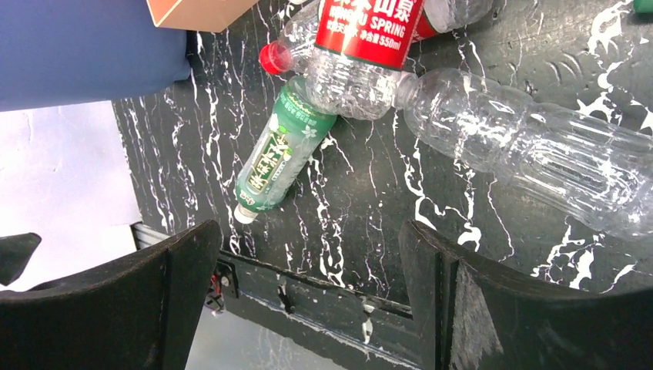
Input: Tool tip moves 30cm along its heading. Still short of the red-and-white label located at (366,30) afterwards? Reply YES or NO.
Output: NO
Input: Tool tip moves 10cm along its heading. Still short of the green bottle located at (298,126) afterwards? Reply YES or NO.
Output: YES
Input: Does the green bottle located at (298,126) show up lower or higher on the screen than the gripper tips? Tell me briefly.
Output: In the image, the green bottle located at (298,126) appears higher than the gripper tips.
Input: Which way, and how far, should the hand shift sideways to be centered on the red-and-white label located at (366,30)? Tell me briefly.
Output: My estimate is 3.3cm right.
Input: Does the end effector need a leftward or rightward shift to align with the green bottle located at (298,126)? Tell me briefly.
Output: Going by the photo, left.
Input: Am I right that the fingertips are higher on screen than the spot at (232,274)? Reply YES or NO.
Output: YES.
